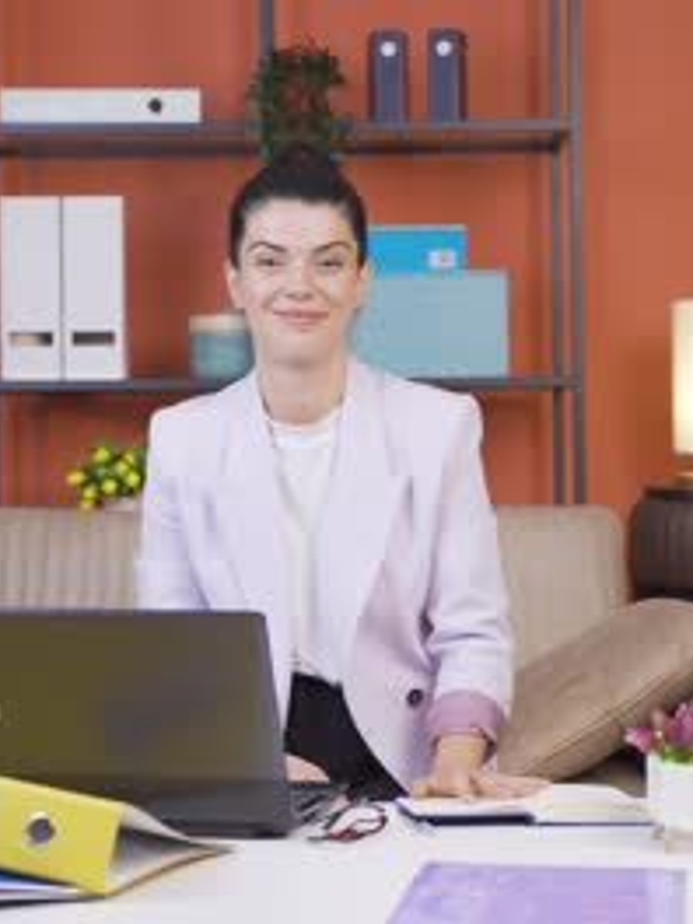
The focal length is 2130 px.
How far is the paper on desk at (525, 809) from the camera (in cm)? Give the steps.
Edges: (397, 804), (646, 804)
Physical span ≈ 20.6 cm
Span in pixels = 646 − 397 = 249 px
Depth = focal length × physical span ÷ span in pixels = 2130 × 20.6 ÷ 249 = 176.2 cm
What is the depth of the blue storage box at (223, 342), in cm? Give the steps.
Edges: (221, 311), (221, 381)
Physical span ≈ 13.4 cm
Span in pixels = 381 − 311 = 70 px
Depth = focal length × physical span ÷ span in pixels = 2130 × 13.4 ÷ 70 = 407.7 cm
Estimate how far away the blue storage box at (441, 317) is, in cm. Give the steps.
Edges: (354, 326), (510, 326)
Physical span ≈ 30.1 cm
Span in pixels = 510 − 354 = 156 px
Depth = focal length × physical span ÷ span in pixels = 2130 × 30.1 ÷ 156 = 411.0 cm
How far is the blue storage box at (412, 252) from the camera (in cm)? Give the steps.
Edges: (368, 250), (468, 248)
Physical span ≈ 19.6 cm
Span in pixels = √((468 − 368)² + (250 − 248)²) = 100 px
Depth = focal length × physical span ÷ span in pixels = 2130 × 19.6 ÷ 100 = 417.5 cm
